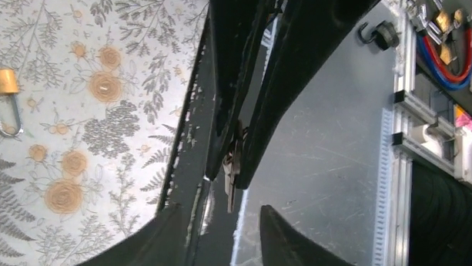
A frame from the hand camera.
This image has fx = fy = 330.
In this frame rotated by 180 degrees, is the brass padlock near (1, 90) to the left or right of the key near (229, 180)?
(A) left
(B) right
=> (B) right
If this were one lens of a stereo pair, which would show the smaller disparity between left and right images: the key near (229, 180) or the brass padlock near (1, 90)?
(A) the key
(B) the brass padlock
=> (B) the brass padlock
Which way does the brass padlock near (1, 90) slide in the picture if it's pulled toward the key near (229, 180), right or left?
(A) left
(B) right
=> (B) right
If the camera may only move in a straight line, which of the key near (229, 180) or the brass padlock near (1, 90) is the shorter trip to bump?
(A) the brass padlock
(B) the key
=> (B) the key
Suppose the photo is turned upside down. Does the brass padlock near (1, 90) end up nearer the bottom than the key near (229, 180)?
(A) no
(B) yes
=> (B) yes
